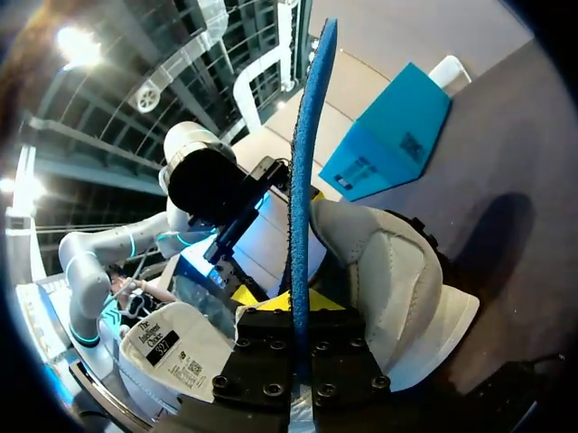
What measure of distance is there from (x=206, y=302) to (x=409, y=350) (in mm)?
2572

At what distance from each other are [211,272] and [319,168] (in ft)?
5.46

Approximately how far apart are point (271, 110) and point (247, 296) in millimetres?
6228

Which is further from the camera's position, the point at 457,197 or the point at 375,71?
the point at 375,71

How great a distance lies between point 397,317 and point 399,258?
1.17 inches

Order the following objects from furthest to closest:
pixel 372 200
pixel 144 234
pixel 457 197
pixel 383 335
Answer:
1. pixel 144 234
2. pixel 372 200
3. pixel 457 197
4. pixel 383 335

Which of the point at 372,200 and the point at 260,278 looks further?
the point at 260,278

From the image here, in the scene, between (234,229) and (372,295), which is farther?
(234,229)

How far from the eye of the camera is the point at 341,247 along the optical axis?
9.0 cm

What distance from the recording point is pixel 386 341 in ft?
0.25

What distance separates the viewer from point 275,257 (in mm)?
2043

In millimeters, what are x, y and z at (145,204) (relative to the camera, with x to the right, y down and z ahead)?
(-4603, -515, 4202)

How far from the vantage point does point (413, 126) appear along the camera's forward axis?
26.7cm

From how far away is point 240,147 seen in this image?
6.321ft

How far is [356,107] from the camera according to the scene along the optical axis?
6.856ft

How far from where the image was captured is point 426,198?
218 mm

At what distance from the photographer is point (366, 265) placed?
0.285 ft

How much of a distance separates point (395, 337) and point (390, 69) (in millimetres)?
2652

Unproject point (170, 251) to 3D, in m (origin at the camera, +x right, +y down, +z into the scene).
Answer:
(-0.455, 0.102, 0.539)

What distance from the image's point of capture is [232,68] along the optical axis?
3.59 metres

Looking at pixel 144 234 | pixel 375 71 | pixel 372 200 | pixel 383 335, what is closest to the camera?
pixel 383 335

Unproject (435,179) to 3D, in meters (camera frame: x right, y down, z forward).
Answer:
(0.191, -0.061, 0.219)

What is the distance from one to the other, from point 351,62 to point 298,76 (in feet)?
12.85
